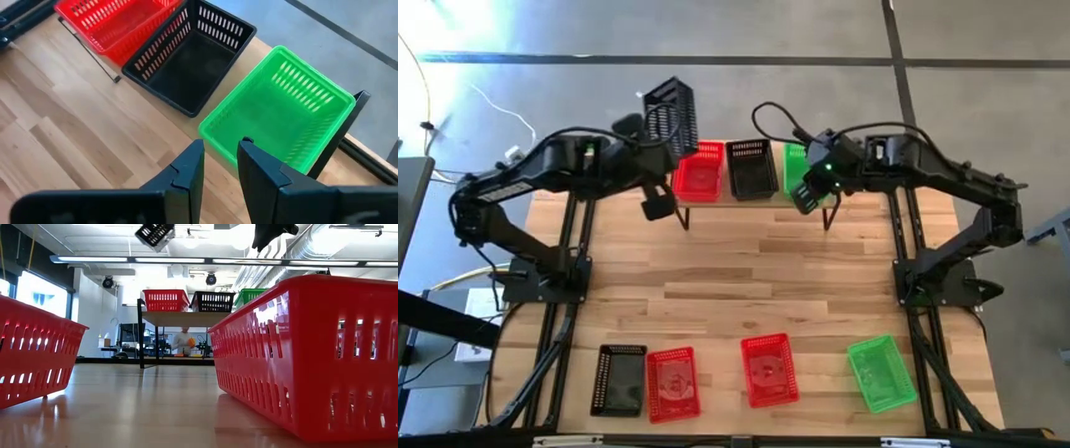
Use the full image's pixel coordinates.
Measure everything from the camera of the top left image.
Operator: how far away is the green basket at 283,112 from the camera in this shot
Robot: That's 28.9 cm.
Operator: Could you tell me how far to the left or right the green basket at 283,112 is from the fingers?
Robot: Approximately 10.6 cm right.
